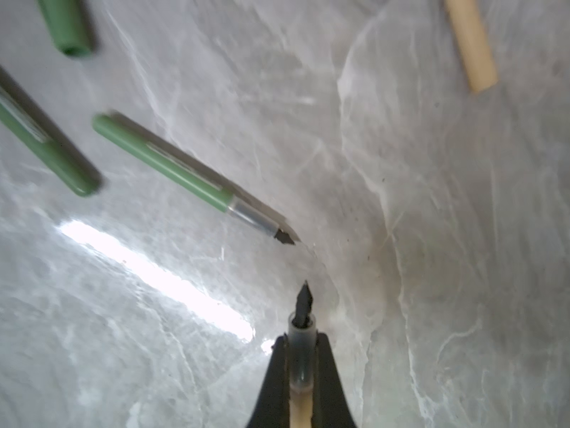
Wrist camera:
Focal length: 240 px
Query: The tan pen near (301, 373) is how far from point (167, 356) (m)?
Result: 0.116 m
Query: The tan pen near (301, 373) is how far from the camera (m)?
Result: 0.072 m
Query: What distance separates point (487, 241) from the camera (m)?
Result: 0.156 m
Query: Range to point (329, 357) (m)?
Result: 0.076 m
Query: How much distance separates the camera from point (294, 154) (m)?
Result: 0.143 m
Query: What distance separates point (167, 356) from the camera (m)?
Result: 0.150 m
Query: How far back from the lens is point (541, 248) (m)?
Result: 0.159 m
Query: From this vantage point, how far off is point (92, 409) (m)?
Result: 0.151 m
